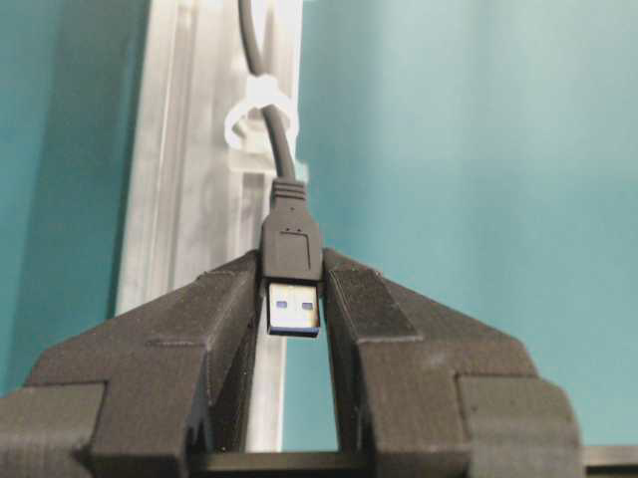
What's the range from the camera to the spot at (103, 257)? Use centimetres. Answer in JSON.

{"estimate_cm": 24.9}

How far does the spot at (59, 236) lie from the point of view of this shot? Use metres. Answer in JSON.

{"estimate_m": 0.249}

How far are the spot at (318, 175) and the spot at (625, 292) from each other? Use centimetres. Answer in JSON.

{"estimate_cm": 14.0}

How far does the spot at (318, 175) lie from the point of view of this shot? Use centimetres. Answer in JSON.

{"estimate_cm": 26.8}

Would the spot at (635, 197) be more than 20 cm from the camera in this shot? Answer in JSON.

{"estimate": true}

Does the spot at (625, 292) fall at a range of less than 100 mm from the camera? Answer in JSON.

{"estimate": false}

